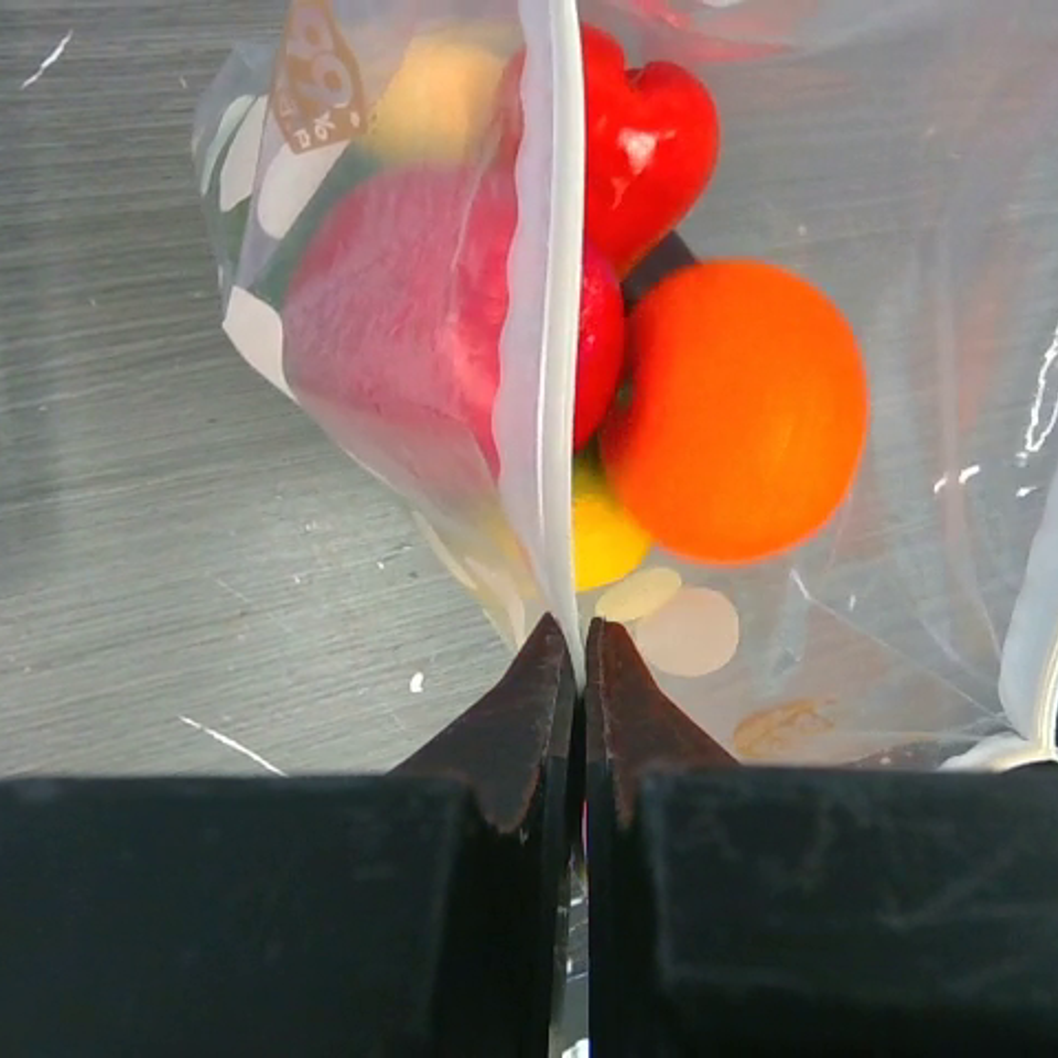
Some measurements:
Prompt: Which half of the photo, left or right, would you crop off to keep the orange toy? Return JSON.
Response: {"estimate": "left"}

Prompt: Swinging the camera right or left would put the orange toy closer to the centre of view. Which is it? Return JSON.
Response: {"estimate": "right"}

